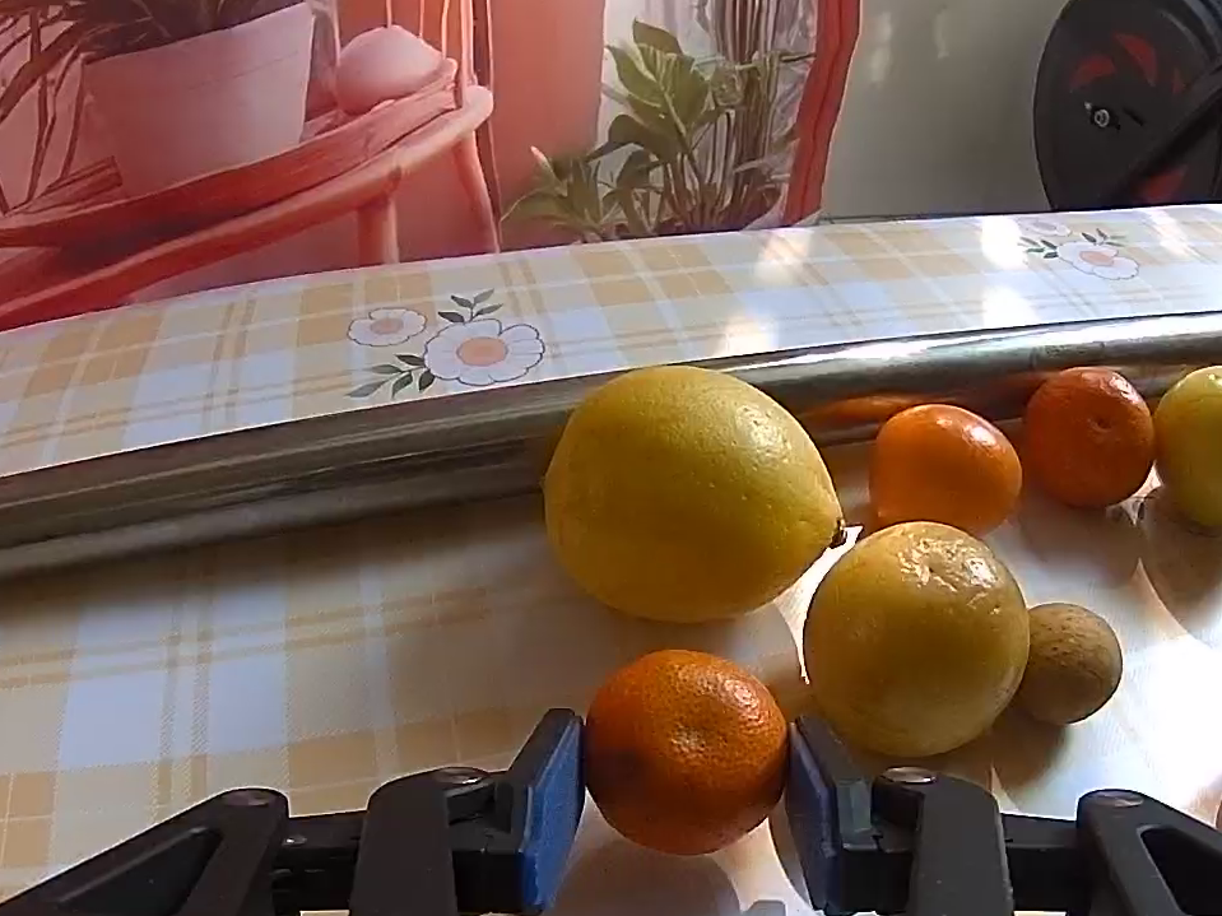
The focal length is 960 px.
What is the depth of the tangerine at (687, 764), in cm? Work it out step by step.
Actual size ~ 3.3 cm
Opposite edges: (687, 650), (687, 856)
Size in the image = 856 - 650 = 206 px
Distance = focal length * actual size / size in the image = 960 * 3.3 / 206 = 15.4 cm
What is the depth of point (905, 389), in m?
0.254
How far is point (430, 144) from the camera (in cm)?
58.2
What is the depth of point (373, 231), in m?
0.570
